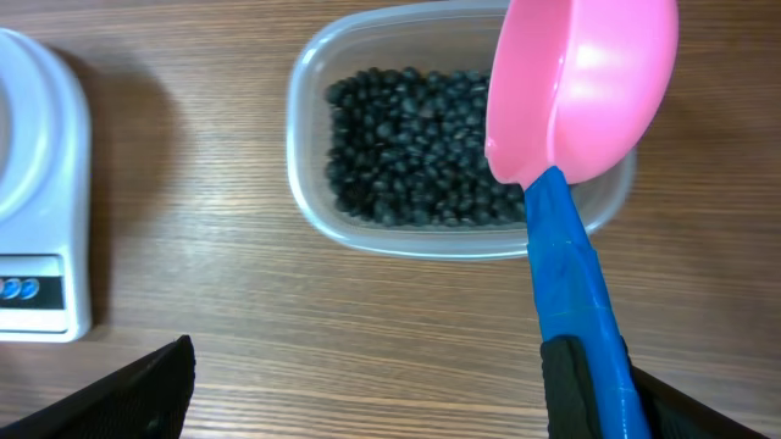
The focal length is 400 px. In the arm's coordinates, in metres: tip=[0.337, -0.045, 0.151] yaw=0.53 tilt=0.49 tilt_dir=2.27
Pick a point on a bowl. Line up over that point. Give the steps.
Bowl: at (437, 35)
Spot straight below the gripper: (409, 285)
Gap right in the picture ≈ 0.016 m
Gap up in the picture ≈ 0.133 m
Picture right, in the arm's axes = (cos(yaw), sin(yaw)) = (cos(0.53), sin(0.53)) = (0.863, 0.506)
Picture up, in the arm's axes = (-sin(yaw), cos(yaw)) = (-0.506, 0.863)
Move = gap right · picture right + gap up · picture up = 0.016 · (0.863, 0.506) + 0.133 · (-0.506, 0.863) = (-0.053, 0.123) m
Goal = tip + move = (0.337, -0.045) + (-0.053, 0.123) = (0.284, 0.078) m
Distance to move = √((-0.053)² + 0.123²) = 0.134 m
Lined up before moving (within 0.02 m)? 0.134 ≥ 0.02, so no
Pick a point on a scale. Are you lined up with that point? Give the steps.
Scale: at (44, 115)
Spot straight below the gripper: (409, 285)
Gap right in the picture ≈ -0.234 m
Gap up in the picture ≈ 0.107 m
Picture right, in the arm's axes = (cos(yaw), sin(yaw)) = (cos(0.53), sin(0.53)) = (0.863, 0.506)
Picture up, in the arm's axes = (-sin(yaw), cos(yaw)) = (-0.506, 0.863)
Move = gap right · picture right + gap up · picture up = -0.234 · (0.863, 0.506) + 0.107 · (-0.506, 0.863) = (-0.256, -0.026) m
Goal = tip + move = (0.337, -0.045) + (-0.256, -0.026) = (0.081, -0.071) m
Distance to move = √((-0.256)² + (-0.026)²) = 0.257 m
Lined up (within 0.02 m)? 0.257 ≥ 0.02, so no
